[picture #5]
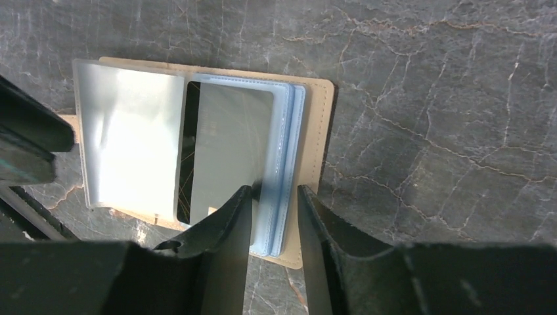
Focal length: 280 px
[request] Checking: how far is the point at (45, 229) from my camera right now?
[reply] around 9.8 in
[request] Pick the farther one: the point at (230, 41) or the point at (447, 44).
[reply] the point at (230, 41)
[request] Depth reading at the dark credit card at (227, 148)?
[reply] around 6.2 in
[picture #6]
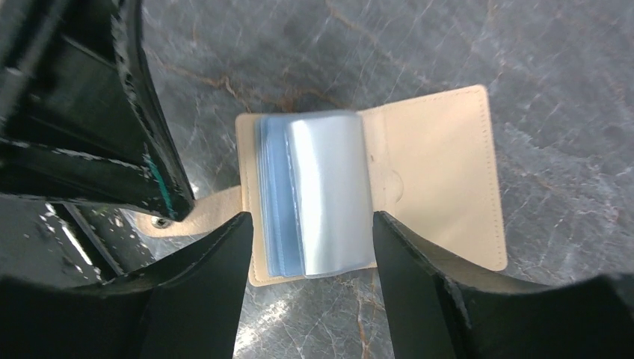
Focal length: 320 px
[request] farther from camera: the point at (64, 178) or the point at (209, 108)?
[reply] the point at (209, 108)
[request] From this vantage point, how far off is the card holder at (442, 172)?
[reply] around 8.4 in
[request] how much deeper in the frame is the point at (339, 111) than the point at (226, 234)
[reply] around 3.5 in
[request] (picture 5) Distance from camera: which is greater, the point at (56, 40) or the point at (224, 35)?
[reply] the point at (56, 40)
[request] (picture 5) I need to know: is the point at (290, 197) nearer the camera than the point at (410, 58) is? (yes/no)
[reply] no
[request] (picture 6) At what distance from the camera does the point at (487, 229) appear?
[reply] around 8.4 in
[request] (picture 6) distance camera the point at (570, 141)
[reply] around 8.6 in
